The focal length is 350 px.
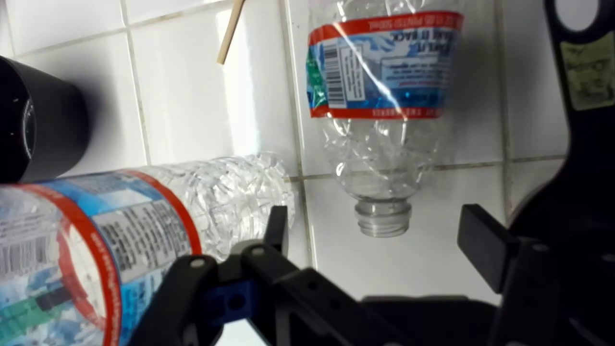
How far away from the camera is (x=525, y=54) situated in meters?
0.173

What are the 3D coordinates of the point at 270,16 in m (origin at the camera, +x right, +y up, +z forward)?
(-0.024, 0.096, 0.212)

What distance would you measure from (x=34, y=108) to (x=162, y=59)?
0.265 ft

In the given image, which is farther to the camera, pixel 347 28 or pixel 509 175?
pixel 509 175

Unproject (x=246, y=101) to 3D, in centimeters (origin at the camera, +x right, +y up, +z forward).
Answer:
(-4.0, 4.7, 22.3)

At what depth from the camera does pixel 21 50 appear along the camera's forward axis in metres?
0.276

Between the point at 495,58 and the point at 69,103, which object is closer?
the point at 495,58

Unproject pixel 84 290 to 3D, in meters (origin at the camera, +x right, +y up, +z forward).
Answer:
(-0.064, -0.033, 0.101)

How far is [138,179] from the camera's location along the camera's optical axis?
0.139 metres

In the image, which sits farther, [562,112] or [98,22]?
[98,22]

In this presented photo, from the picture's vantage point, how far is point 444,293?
0.200m

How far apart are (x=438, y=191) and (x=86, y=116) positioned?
25.1 cm

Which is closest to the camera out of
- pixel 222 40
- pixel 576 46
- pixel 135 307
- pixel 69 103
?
pixel 135 307

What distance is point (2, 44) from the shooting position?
0.282m

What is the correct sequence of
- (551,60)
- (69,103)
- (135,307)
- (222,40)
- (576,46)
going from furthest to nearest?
(69,103), (222,40), (551,60), (576,46), (135,307)

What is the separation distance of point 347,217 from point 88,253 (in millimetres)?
140

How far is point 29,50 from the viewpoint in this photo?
27.4 centimetres

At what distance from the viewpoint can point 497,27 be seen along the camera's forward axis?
0.176 m

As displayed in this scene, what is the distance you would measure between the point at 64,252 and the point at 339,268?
0.151 m

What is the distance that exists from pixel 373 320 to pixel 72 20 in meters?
0.298

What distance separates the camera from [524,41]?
0.173m

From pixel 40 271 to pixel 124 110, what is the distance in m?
0.186

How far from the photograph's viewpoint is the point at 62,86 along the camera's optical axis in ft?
0.815
